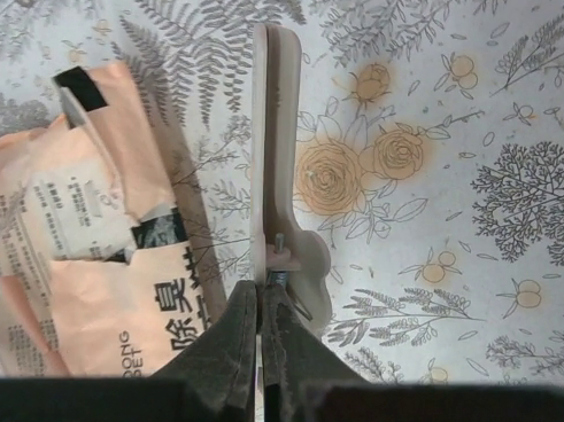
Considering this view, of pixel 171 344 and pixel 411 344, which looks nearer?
pixel 411 344

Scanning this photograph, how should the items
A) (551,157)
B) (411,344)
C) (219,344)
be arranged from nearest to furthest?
(219,344)
(551,157)
(411,344)

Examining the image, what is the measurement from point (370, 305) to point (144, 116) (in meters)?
0.172

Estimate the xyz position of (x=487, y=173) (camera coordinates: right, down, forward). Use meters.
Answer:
(0.102, -0.018, 0.251)

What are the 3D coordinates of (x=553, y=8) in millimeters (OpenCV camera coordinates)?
(121, -90, 228)

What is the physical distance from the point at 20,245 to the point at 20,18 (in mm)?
167

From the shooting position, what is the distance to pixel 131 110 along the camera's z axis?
28.5cm

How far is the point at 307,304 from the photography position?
0.147 meters

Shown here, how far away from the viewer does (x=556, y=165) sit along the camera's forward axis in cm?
23.9

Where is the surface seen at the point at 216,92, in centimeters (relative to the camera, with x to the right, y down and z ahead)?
(-4.0, -7.2, 30.4)

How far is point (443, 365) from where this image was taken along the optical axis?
27.8 centimetres

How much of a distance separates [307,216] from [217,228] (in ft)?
0.208

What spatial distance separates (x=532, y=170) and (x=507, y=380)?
113 millimetres

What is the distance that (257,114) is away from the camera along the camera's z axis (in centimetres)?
13.9

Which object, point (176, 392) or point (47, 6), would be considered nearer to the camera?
point (176, 392)

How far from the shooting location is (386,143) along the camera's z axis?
10.59 inches

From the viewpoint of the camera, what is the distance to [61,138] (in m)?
0.308

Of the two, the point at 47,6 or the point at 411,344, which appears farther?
the point at 47,6

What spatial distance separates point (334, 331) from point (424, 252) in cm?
7.5

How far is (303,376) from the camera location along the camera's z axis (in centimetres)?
7.8

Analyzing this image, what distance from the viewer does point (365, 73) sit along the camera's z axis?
26.6cm

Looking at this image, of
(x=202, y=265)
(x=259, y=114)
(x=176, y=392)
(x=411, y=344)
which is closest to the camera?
(x=176, y=392)

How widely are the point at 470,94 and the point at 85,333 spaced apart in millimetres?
272
